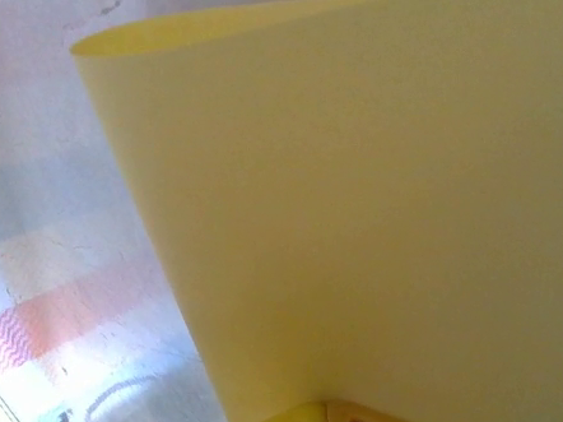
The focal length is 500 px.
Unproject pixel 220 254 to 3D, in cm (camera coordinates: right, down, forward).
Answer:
(-1.2, 0.9, 10.0)

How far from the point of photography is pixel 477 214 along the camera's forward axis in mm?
61

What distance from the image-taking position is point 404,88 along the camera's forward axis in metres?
0.063

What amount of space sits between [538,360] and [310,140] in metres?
0.044

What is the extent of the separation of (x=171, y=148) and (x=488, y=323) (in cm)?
6.7

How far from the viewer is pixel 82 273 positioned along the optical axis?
0.170 meters

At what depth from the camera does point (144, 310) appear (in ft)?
0.465

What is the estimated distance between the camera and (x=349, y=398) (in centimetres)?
8.5

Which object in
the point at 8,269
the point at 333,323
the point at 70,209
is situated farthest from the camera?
the point at 8,269

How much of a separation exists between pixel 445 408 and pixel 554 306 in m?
0.025

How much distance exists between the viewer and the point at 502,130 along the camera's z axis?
0.056m

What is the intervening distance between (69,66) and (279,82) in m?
0.067

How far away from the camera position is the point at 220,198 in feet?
0.312

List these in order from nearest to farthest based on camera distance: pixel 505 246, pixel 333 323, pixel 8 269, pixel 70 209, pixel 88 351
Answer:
pixel 505 246, pixel 333 323, pixel 70 209, pixel 88 351, pixel 8 269

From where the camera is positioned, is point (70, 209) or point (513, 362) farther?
point (70, 209)

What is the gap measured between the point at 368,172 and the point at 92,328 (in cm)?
14.8

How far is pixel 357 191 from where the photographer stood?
7.3 centimetres

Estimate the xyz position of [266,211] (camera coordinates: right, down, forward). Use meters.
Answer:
(-0.002, 0.000, 0.087)

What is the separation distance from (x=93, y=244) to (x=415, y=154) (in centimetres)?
11.5

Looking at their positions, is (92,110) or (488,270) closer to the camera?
(488,270)

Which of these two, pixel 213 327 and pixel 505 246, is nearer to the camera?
pixel 505 246

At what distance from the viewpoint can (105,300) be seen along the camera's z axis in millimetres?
163

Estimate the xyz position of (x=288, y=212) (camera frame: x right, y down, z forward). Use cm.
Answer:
(0.1, 0.0, 8.4)
